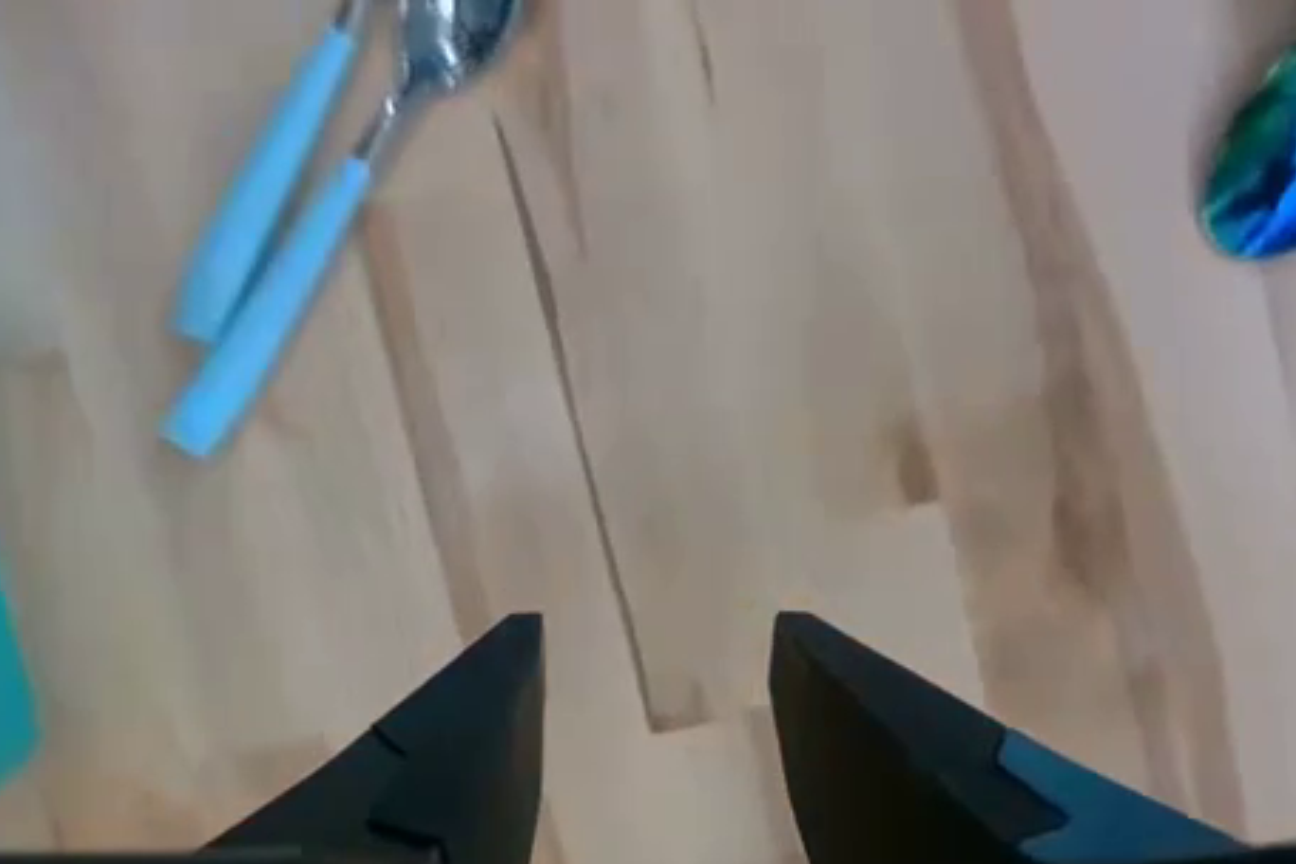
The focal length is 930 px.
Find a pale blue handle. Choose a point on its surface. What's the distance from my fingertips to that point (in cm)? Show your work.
Where the fingertips would meet: at (685, 666), depth ≈ 10.9 cm
Pale blue handle: at (214, 402), depth ≈ 24.2 cm
Ahead = object depth − fingertip depth = 24.2 − 10.9 = 13.3 cm
Right of the fingertips ≈ -11.0 cm
Down from the fingertips ≈ -4.6 cm
Distance = √(ahead² + right² + down²) = √(13.3² + (-11.0)² + (-4.6)²) = 17.9 cm
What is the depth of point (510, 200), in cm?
24.1
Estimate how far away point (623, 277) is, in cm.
24.0
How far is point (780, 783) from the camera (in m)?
0.247
